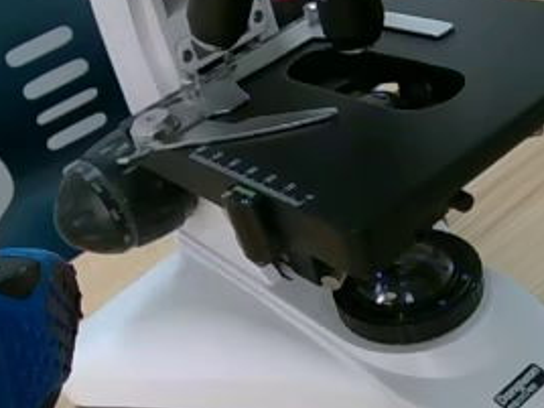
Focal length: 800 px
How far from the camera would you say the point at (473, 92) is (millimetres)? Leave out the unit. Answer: 260
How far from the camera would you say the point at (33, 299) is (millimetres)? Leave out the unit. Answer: 108
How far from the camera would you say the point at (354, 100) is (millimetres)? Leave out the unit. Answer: 279
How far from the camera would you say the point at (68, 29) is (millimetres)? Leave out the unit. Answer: 1268
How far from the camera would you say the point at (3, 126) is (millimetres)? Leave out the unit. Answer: 1253
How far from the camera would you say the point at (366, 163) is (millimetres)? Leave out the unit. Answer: 243
